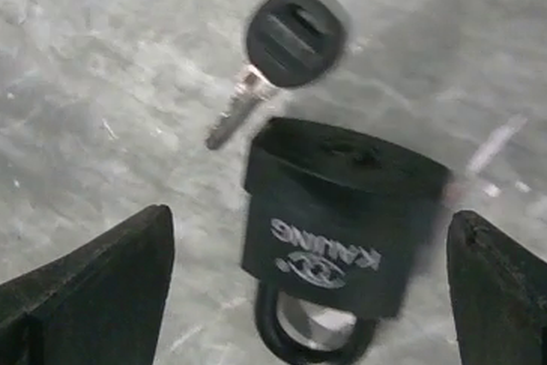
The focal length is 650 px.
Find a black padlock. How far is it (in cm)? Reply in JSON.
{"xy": [344, 188], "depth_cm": 17.7}
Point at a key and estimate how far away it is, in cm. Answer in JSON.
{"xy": [295, 33], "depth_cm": 18.7}
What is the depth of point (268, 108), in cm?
20.5
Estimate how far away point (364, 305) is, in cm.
19.3
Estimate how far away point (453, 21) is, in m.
0.18
